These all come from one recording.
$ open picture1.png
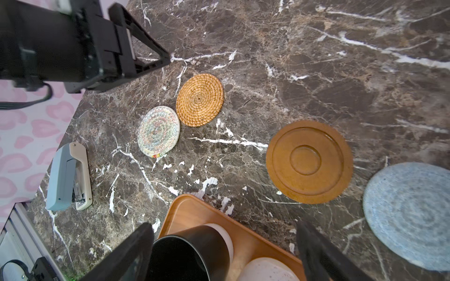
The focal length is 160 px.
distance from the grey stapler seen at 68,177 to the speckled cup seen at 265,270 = 428 mm
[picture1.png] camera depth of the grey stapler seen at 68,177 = 347 mm
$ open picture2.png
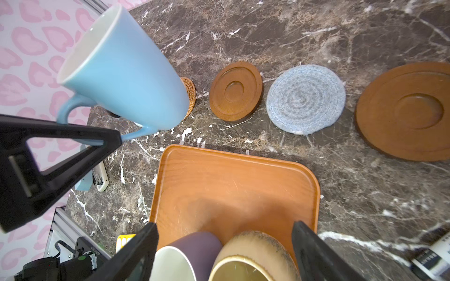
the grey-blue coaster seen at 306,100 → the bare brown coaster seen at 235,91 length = 122 mm
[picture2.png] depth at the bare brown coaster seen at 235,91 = 300 mm
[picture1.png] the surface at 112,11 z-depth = 158 mm
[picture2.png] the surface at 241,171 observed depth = 274 mm
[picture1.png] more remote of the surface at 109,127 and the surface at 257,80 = the surface at 109,127
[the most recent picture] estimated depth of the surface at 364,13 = 229 mm
